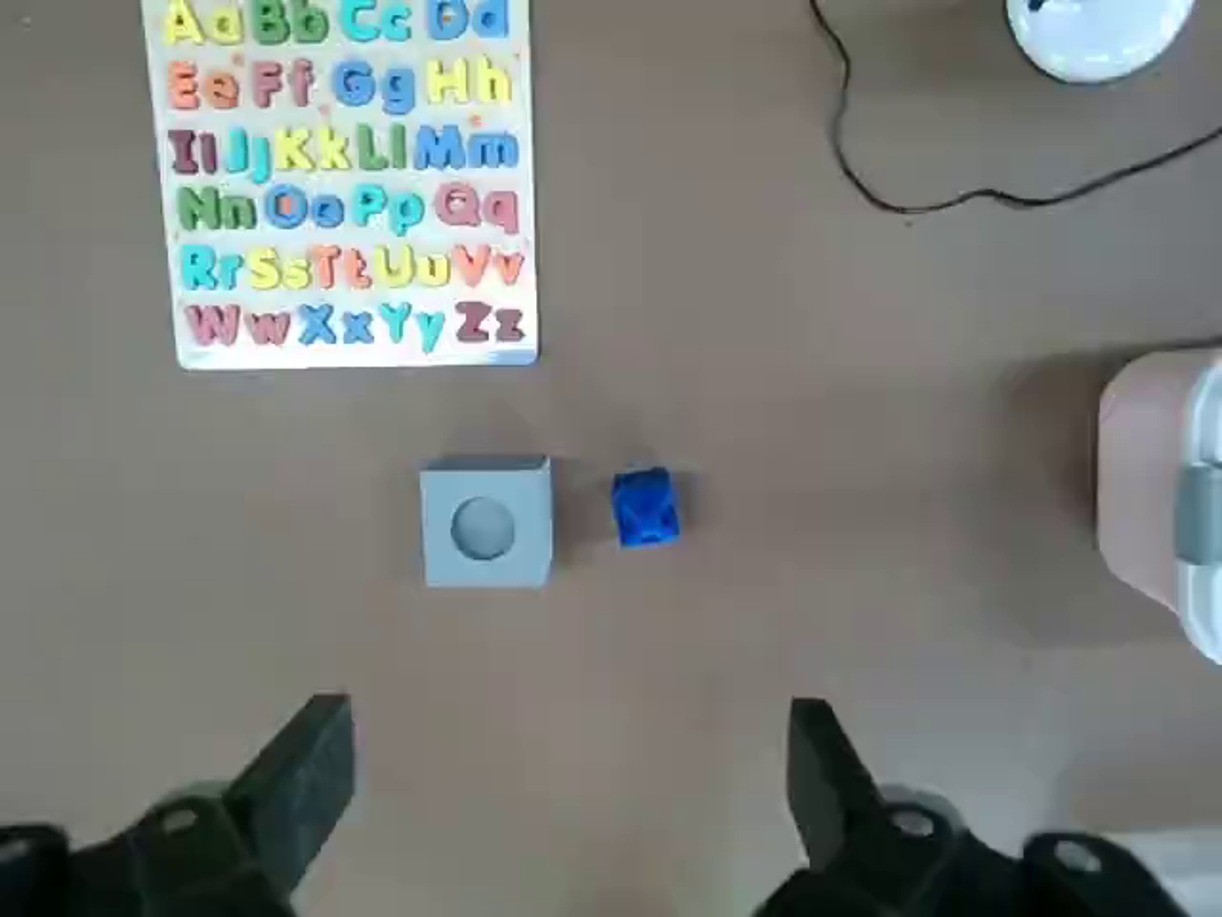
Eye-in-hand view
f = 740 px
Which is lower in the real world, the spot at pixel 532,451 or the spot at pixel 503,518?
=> The spot at pixel 532,451
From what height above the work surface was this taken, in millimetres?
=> Approximately 617 mm
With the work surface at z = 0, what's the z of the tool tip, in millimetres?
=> Approximately 472 mm
